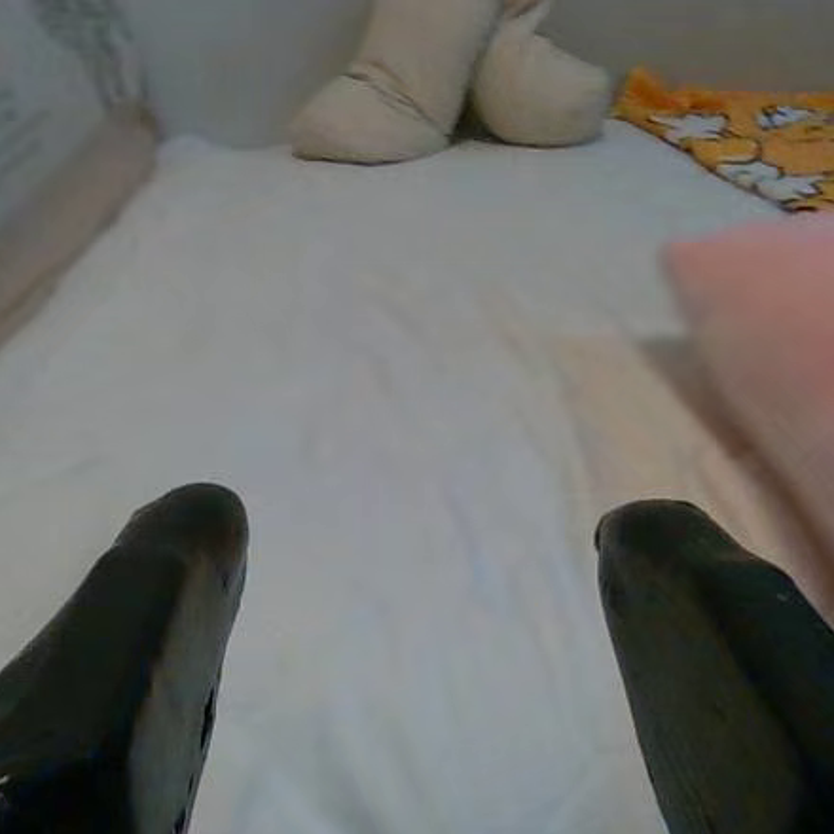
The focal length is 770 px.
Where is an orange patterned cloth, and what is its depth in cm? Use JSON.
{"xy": [810, 150], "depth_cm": 98.7}
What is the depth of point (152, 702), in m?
0.063
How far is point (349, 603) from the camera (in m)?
0.406
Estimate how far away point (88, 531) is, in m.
0.455
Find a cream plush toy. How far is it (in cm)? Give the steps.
Position in the image: (431, 52)
Endpoints: (334, 81), (609, 81)
Span in the image = 609 − 334 = 275 px
Physical span ≈ 38.5 cm
Depth = focal length × physical span ÷ span in the image = 770 × 38.5 ÷ 275 = 107.8 cm
